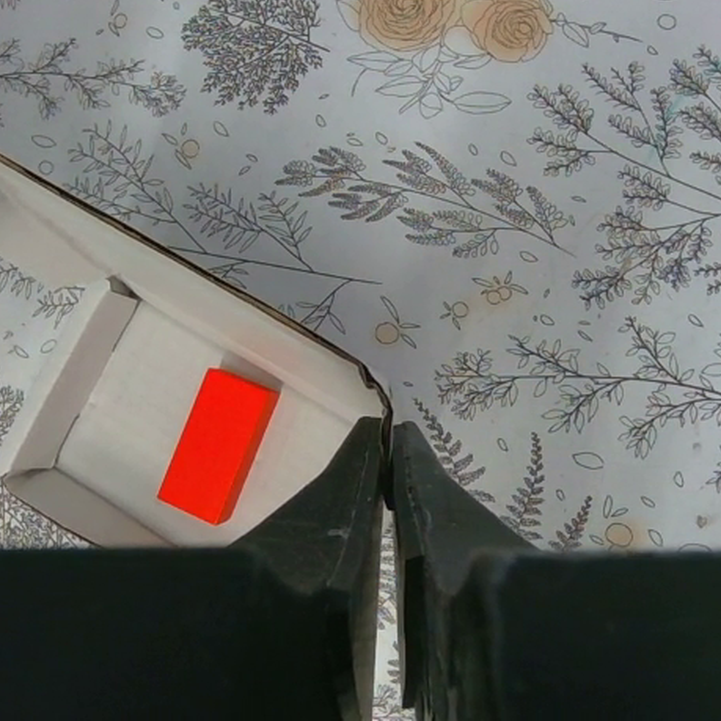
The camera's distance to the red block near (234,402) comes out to 0.236 m.
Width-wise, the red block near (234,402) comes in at 0.026 m.
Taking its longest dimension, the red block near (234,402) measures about 0.049 m.
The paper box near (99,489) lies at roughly 0.257 m from the camera.
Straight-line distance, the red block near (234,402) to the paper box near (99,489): 0.069 m.
